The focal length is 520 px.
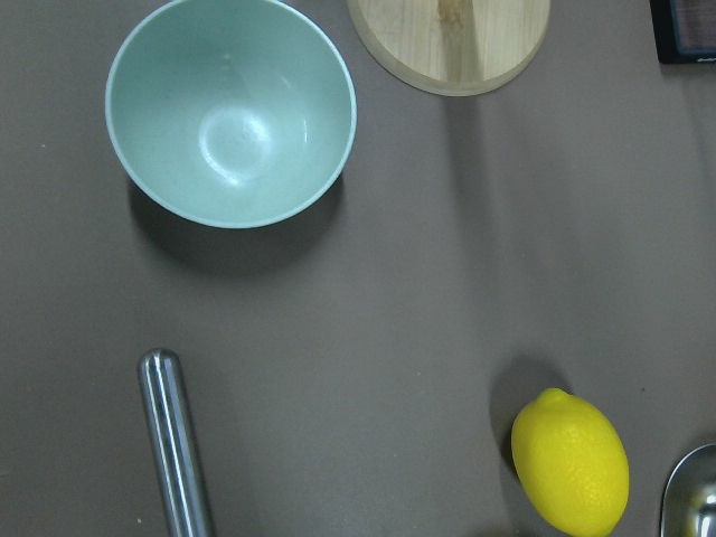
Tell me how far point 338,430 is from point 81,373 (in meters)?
0.161

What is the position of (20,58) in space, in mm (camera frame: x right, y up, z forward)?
(-211, 130, 321)

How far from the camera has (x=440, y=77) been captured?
354 mm

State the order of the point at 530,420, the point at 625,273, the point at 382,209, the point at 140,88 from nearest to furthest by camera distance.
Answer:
the point at 140,88 → the point at 530,420 → the point at 382,209 → the point at 625,273

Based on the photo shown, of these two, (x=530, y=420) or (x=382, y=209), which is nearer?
(x=530, y=420)

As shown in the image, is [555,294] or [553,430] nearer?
[553,430]

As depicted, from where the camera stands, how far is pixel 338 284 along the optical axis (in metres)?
0.341

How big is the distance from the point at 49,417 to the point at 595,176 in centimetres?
39.5

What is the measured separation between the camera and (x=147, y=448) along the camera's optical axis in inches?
12.37

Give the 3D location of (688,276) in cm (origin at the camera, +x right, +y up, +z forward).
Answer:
(24.3, -0.7, 38.2)

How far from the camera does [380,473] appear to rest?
335 mm

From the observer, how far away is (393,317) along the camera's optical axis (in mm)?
345

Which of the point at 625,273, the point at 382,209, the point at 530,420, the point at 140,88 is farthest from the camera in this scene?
the point at 625,273

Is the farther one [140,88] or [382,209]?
[382,209]

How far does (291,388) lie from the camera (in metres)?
0.331

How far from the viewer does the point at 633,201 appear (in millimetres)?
379

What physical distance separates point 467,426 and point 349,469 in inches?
3.26

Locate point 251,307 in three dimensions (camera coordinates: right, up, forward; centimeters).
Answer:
(-6.9, -2.6, 33.1)

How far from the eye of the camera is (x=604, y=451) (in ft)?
0.974

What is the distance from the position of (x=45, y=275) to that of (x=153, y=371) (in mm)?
91

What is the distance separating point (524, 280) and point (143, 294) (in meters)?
0.252

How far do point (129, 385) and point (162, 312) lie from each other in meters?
0.048

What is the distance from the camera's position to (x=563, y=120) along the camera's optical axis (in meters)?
0.376
